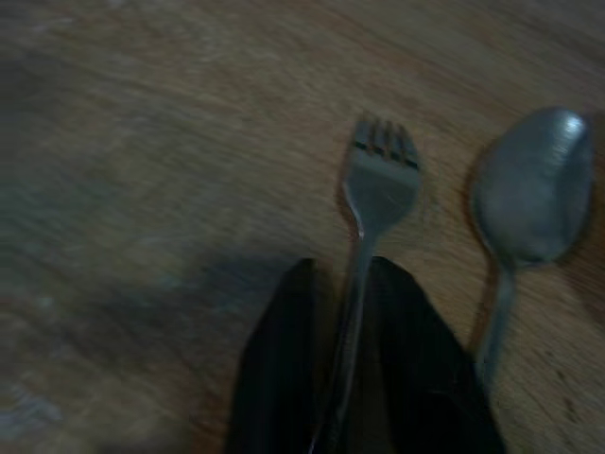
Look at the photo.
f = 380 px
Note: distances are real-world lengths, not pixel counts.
how far between the spot at column 560, row 233 and the spot at column 354, row 220
Roughly is fine. Say it as you would aloud.
Answer: six centimetres
how far between the spot at column 171, row 130 and the spoon at column 531, row 184
Roughly is fine. Say it as you would aloud.
Answer: ten centimetres
how far between the spot at column 207, row 107 and the metal fork at column 378, row 180
Roughly is fine. Say it as you would aloud.
Answer: five centimetres
how far between the spot at column 237, row 246 and the spot at column 241, row 202
Roughly is fine. Say it as you would aloud.
Answer: one centimetre
camera to the metal fork at column 378, row 180 longer than camera to the spot at column 237, row 246?
Answer: yes
Report the depth value at the spoon at column 531, row 184. Roughly is fine. Say it as you would aloud.
Answer: eleven centimetres
What distance is the spot at column 560, row 233 from the camera at? Roughly is fine. Say it as you would aloud.
Answer: eleven centimetres
